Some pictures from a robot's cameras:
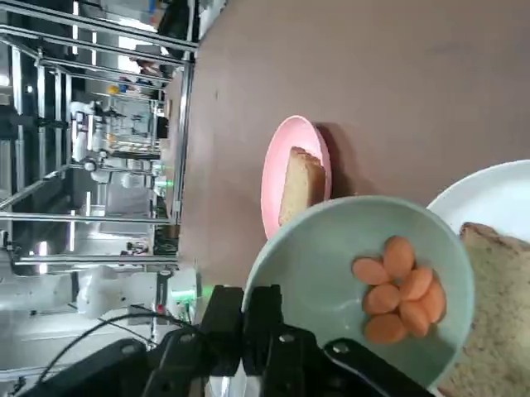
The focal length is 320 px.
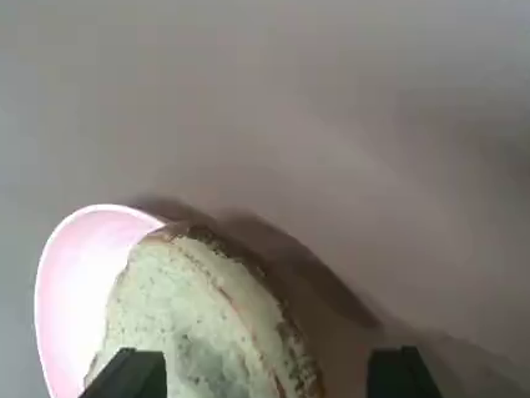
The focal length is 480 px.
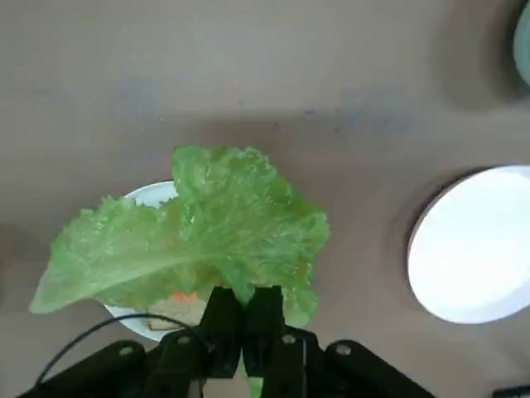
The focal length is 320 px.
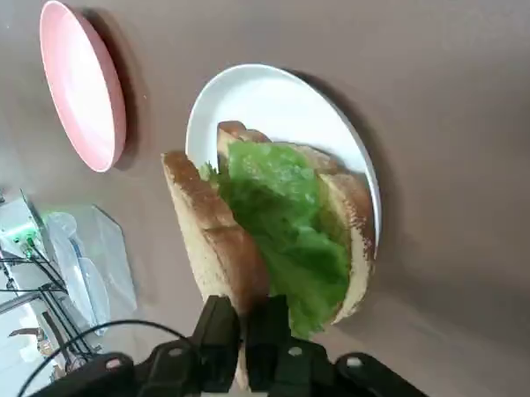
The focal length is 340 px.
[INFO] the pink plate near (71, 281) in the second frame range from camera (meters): 0.29
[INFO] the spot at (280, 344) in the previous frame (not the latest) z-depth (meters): 0.10
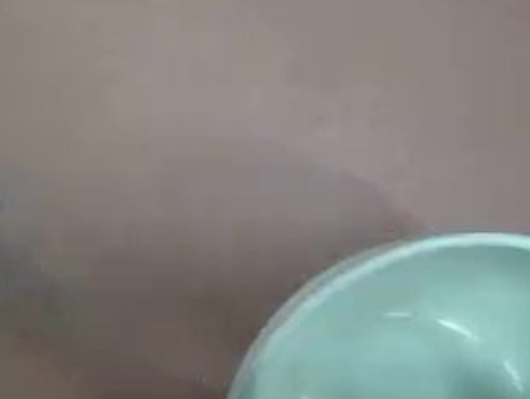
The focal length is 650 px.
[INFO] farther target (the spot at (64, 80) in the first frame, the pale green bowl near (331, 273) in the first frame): spot at (64, 80) in the first frame
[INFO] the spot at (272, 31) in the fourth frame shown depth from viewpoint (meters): 0.22
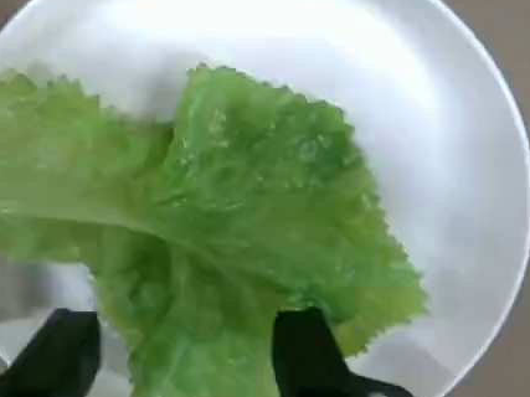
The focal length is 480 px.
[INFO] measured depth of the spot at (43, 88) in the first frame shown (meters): 3.45
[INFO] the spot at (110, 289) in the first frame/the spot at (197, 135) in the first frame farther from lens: spot at (197, 135) in the first frame
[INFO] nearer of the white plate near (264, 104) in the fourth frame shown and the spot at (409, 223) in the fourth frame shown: spot at (409, 223) in the fourth frame shown
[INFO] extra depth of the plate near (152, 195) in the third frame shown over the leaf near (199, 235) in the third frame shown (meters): 0.16
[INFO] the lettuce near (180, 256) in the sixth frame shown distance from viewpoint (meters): 0.15
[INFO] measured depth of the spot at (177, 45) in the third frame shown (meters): 0.27
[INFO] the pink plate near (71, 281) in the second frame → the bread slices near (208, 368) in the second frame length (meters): 0.15
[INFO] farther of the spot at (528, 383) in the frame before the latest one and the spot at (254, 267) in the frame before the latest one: spot at (254, 267) in the frame before the latest one
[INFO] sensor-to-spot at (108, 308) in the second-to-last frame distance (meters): 0.23
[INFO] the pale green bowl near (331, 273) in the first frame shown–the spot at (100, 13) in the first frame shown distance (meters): 6.08
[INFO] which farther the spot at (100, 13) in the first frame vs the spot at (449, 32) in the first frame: spot at (100, 13) in the first frame
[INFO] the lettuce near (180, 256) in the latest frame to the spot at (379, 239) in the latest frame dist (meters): 0.06
